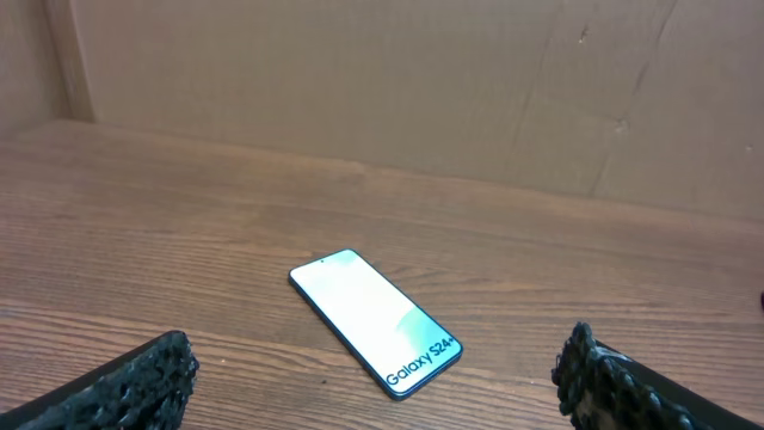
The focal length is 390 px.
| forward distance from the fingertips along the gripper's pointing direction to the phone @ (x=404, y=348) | 15.4cm |
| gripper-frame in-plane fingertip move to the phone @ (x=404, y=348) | 1.7cm to the right; 15.2cm down |
